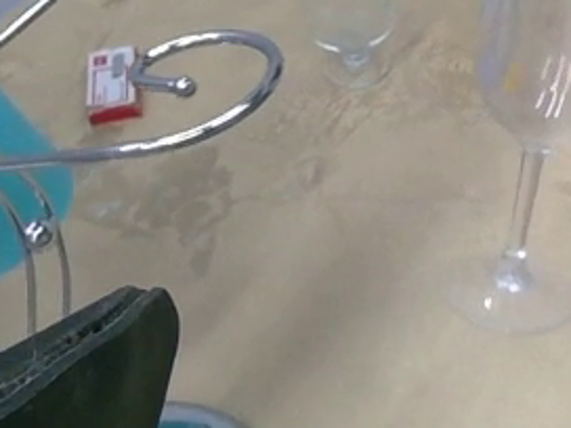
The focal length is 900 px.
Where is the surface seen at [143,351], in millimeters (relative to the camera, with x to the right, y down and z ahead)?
(-20, 20, 141)

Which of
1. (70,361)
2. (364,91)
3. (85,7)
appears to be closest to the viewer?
(70,361)

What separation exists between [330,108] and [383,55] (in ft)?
0.225

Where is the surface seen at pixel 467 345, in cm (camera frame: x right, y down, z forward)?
(11.1, 8.0, 54.5)

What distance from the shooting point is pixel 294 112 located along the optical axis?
694 mm

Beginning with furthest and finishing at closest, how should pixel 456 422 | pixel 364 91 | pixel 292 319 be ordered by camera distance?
1. pixel 364 91
2. pixel 292 319
3. pixel 456 422

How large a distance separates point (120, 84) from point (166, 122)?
1.93 inches

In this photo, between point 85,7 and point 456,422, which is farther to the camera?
point 85,7

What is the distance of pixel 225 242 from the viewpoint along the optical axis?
628mm

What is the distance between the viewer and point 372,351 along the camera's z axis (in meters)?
0.555

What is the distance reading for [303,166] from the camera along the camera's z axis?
2.159 ft

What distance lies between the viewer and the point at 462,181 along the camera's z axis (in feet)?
2.051

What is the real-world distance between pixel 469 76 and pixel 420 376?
26.0 centimetres

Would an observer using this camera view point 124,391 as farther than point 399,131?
No

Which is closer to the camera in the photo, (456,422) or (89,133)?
(456,422)

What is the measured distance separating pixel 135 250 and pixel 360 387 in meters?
0.188

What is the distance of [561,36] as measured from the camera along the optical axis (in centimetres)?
34.1

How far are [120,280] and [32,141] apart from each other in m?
0.220

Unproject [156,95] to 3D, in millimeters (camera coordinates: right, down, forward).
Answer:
(-97, -94, 733)

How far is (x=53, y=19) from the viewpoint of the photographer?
2.658 feet

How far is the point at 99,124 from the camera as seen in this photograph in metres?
0.719

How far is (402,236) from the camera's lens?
1.985 feet

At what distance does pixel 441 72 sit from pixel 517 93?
343mm
